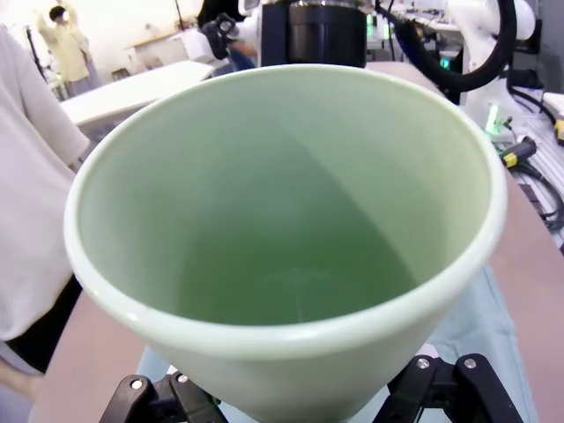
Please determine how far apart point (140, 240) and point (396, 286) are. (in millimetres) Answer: 96 millimeters
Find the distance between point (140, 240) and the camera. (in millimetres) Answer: 92 millimeters
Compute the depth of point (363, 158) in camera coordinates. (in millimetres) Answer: 109 millimeters
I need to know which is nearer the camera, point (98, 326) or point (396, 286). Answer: Point (396, 286)
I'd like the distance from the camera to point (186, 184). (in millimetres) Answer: 108 millimeters
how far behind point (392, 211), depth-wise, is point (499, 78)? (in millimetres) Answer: 540 millimeters
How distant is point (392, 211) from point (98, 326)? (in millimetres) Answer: 335 millimeters
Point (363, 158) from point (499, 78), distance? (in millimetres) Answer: 841 millimeters
